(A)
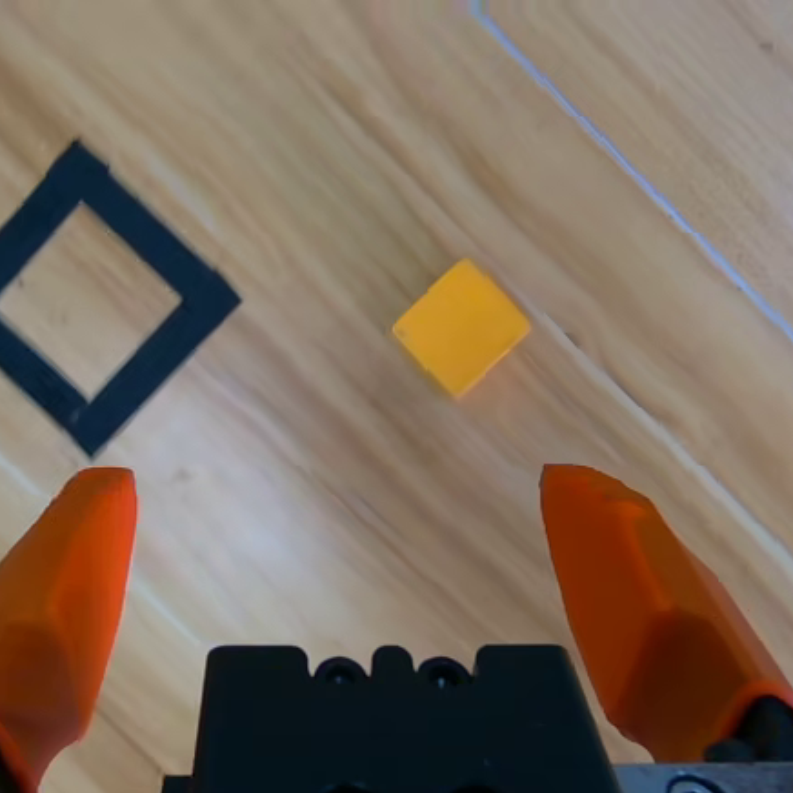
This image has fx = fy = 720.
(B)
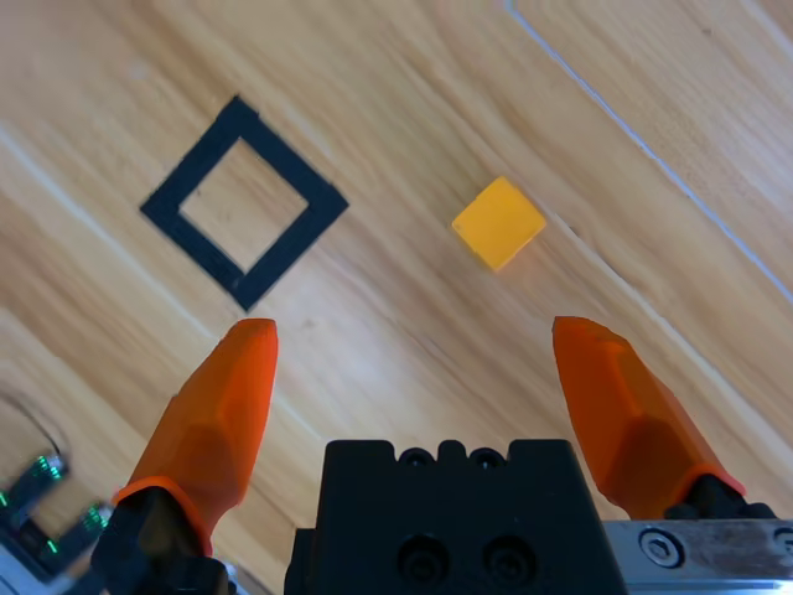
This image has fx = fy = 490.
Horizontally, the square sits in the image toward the left.
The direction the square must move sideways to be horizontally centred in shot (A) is right.
